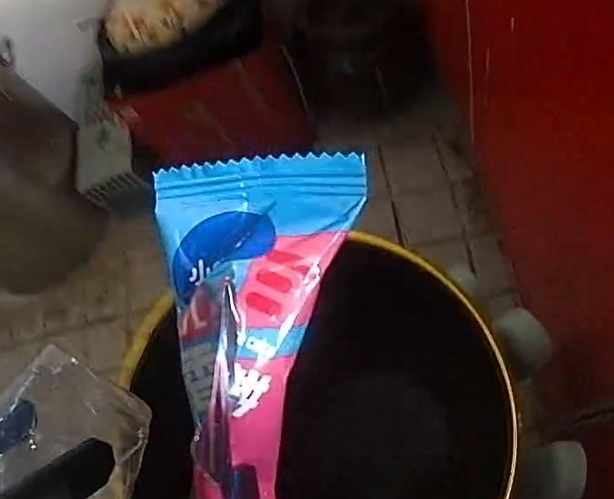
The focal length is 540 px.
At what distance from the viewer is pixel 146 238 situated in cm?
99.5

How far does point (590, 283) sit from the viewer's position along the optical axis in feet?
1.350

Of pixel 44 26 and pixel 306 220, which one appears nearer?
pixel 306 220

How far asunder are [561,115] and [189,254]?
0.369 m

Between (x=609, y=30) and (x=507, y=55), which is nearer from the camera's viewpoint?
(x=609, y=30)

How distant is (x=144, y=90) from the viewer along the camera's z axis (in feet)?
2.477

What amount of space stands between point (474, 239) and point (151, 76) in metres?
0.543

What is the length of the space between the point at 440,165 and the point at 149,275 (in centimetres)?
55.0

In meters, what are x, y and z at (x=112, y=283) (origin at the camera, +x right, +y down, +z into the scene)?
(-0.364, 0.057, 0.976)

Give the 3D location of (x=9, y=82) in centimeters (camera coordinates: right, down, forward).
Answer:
(-46.0, -29.4, 75.9)

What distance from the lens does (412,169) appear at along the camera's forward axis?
91.5 cm

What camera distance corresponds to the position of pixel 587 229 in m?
0.394

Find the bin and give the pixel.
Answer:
[398,413]

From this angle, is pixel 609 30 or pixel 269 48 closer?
pixel 609 30

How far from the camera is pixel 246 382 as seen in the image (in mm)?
103

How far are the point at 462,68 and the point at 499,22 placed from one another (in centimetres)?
26.5

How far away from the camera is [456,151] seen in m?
0.908

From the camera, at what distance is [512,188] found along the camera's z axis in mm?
641
